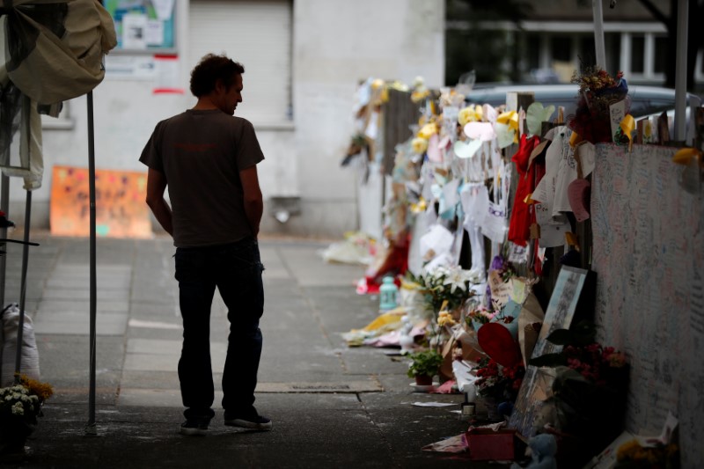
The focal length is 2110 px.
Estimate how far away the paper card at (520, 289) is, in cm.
1312.5
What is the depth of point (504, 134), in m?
14.414
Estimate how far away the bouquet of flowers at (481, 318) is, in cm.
1382.0
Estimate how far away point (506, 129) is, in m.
14.320
